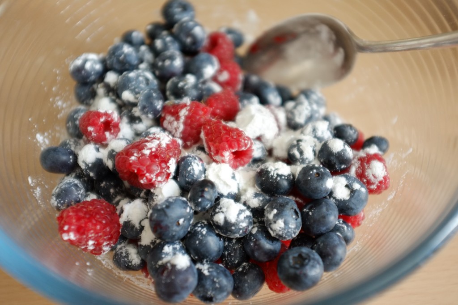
* **the raspberry @ (148, 160) physical width:** 1.7 centimetres
* **lens-to-blueberry @ (300, 268) distance:** 14.6 centimetres
* **breadth of the blueberry @ (300, 268):** 1.4 centimetres
